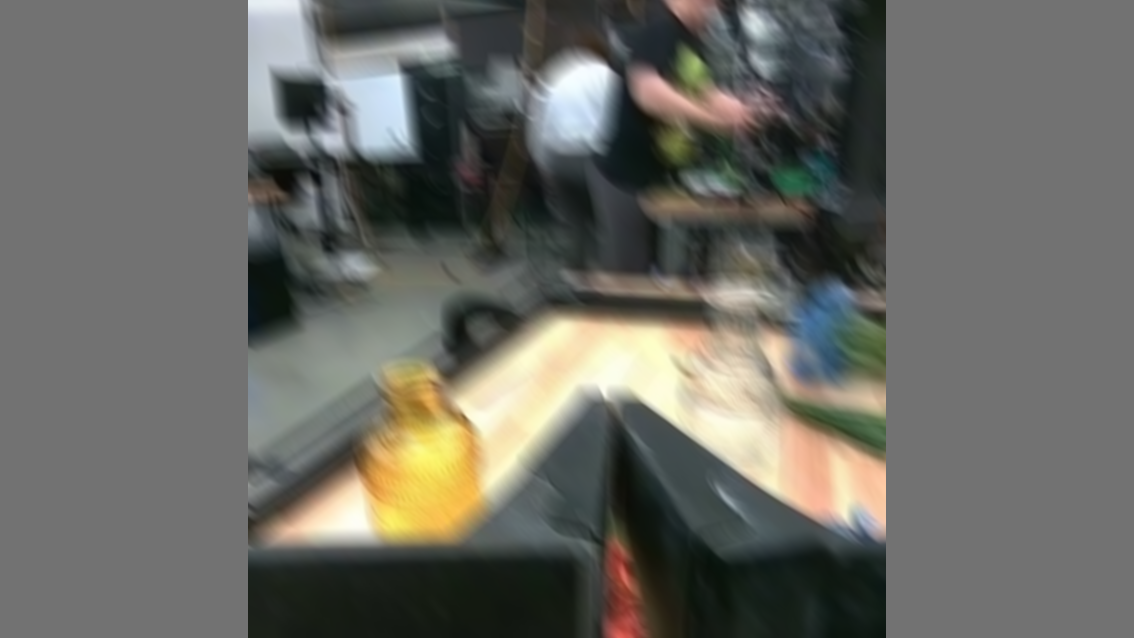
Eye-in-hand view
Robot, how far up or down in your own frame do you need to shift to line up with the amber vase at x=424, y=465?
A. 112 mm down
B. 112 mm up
A. 112 mm down
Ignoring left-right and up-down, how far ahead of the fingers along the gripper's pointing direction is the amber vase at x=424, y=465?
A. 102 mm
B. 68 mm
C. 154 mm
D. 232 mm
C. 154 mm
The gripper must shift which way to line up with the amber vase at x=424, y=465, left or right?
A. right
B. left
B. left
